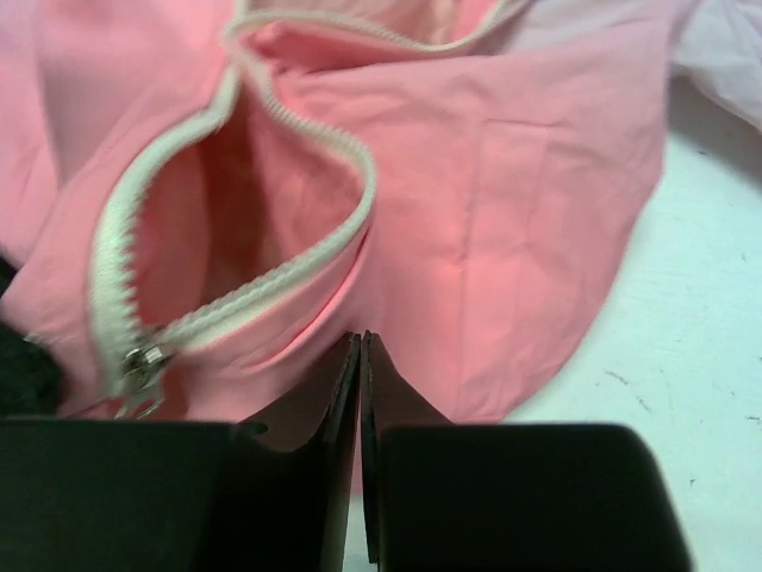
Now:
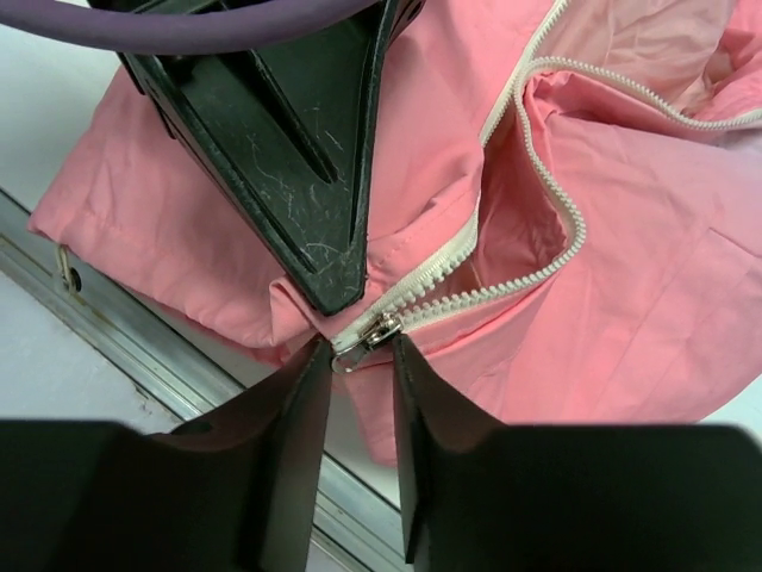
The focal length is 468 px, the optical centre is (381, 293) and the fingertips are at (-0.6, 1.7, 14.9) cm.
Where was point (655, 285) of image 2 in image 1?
[458, 207]
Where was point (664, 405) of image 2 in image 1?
[541, 319]
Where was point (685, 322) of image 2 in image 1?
[512, 228]
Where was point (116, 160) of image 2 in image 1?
out of view
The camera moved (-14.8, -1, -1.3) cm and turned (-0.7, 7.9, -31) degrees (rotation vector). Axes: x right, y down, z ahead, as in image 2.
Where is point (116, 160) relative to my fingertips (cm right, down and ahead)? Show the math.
In image 1: out of view, so can't triangulate
Estimated depth ≈ 23.9 cm
Right of the camera ≈ -13.7 cm
Down from the camera ≈ -6.9 cm
From the fingertips = (right, down, depth) - fingertips = (-13.7, -6.9, 23.9) - (-0.6, 1.7, 14.9) = (-13.1, -8.6, 9.0) cm
If I closed now, would that point be between the fingertips? no
